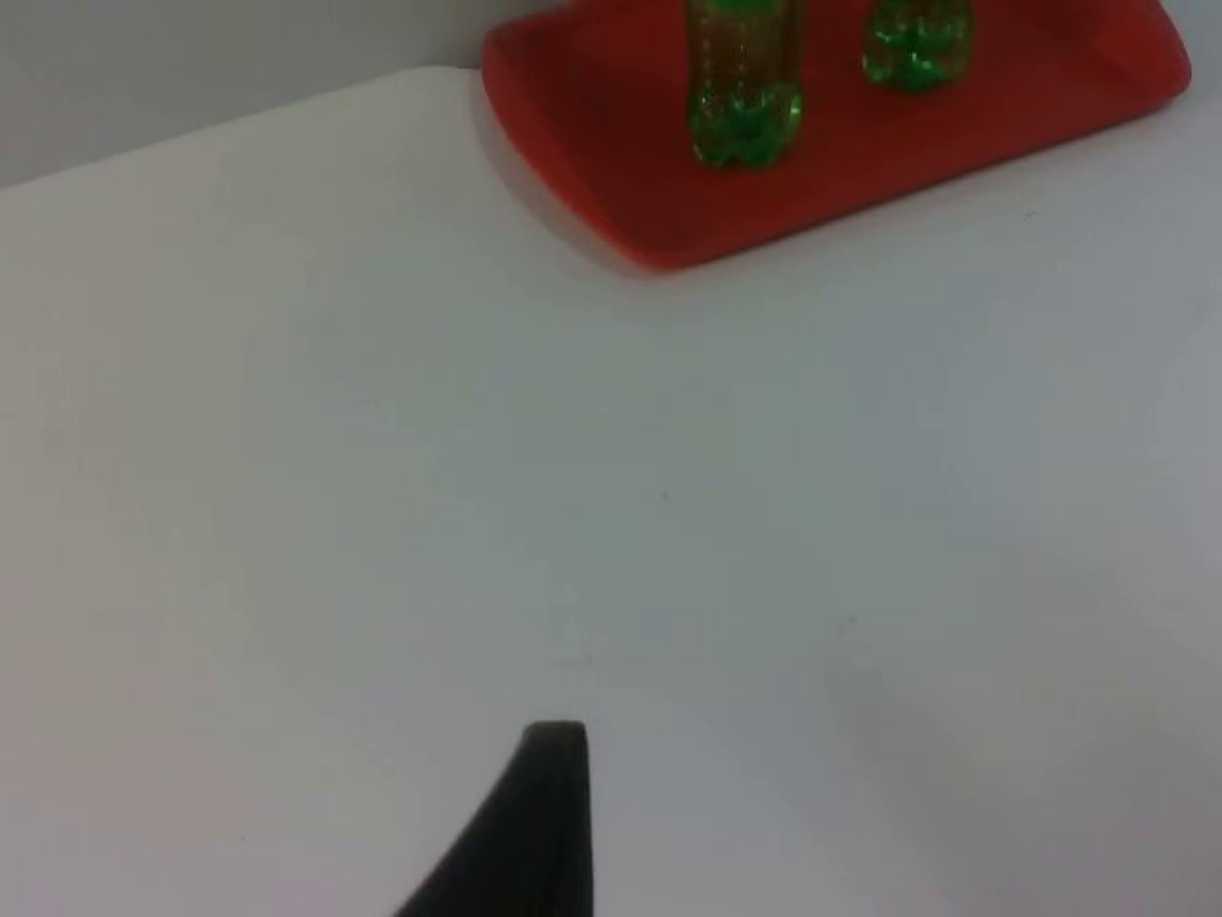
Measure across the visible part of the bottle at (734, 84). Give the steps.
True size ~ 5.8 cm
Edge pixels: (690, 84), (799, 84)
Apparent size = 799 - 690 = 109 px
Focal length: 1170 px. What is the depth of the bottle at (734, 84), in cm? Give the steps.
Depth = focal length * true size / apparent size = 1170 * 5.8 / 109 = 62.3 cm
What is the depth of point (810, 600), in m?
0.47
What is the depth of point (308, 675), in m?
0.46
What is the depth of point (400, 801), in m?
0.43
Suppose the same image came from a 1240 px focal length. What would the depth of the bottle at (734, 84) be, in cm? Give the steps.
Depth = focal length * true size / apparent size = 1240 * 5.8 / 109 = 66.0 cm
